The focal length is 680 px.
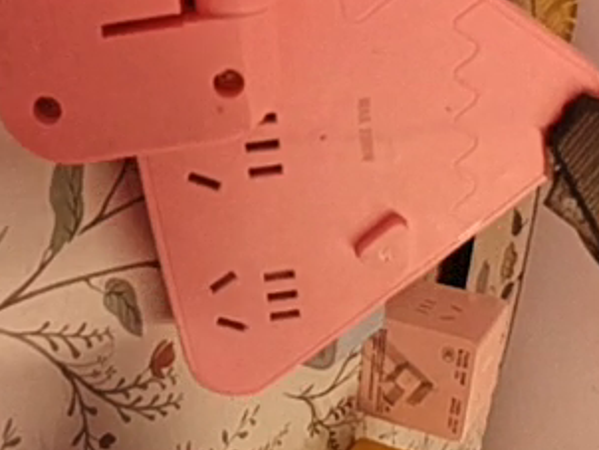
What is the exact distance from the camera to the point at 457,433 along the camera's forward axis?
320 millimetres

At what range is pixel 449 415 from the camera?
0.319m

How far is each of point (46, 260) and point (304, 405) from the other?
16.6 centimetres

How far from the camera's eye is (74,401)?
0.169 m

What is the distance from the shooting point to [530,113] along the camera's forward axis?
15.5 centimetres

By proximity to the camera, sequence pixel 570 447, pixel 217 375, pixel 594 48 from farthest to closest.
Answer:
pixel 570 447, pixel 594 48, pixel 217 375

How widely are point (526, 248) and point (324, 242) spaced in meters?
0.487

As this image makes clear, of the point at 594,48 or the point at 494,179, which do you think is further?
the point at 594,48

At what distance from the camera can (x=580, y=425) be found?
711 mm

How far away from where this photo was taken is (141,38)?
12.0 cm

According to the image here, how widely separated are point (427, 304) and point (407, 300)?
1.1 cm

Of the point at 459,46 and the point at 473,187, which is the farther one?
the point at 473,187

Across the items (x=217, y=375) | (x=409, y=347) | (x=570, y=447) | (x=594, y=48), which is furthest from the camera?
(x=570, y=447)

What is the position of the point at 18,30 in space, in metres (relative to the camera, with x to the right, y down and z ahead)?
(-0.053, -0.036, 0.116)

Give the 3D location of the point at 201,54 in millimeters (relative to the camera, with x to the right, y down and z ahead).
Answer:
(-18, -32, 123)

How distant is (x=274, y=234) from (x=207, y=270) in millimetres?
20

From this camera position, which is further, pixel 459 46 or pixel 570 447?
pixel 570 447

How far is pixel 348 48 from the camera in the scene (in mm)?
141

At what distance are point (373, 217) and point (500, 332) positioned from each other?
206mm

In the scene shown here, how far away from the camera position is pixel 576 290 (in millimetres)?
694

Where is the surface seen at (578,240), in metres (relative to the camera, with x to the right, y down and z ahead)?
(0.298, 0.018, 0.683)

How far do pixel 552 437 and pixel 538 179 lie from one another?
0.665 metres

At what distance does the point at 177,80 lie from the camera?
0.125m
